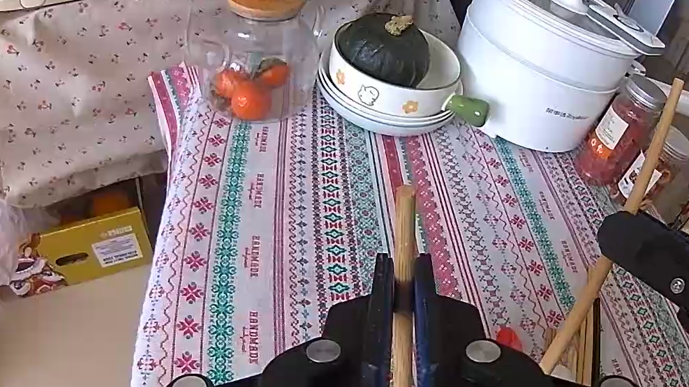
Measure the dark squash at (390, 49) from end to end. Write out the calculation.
Physical span ≈ 10.0 cm
Opposite edges: (336, 42), (429, 54)
Span in pixels = √((429 - 336)² + (54 - 42)²) = 94 px
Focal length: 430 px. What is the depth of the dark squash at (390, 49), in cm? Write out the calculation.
Distance from the camera = focal length × physical span / span in pixels = 430 × 10.0 / 94 = 45.7 cm
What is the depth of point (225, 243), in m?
0.323
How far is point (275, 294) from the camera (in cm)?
30.4
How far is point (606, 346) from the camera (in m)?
0.343
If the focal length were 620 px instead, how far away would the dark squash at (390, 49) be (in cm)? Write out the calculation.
Distance from the camera = focal length × physical span / span in pixels = 620 × 10.0 / 94 = 66.0 cm
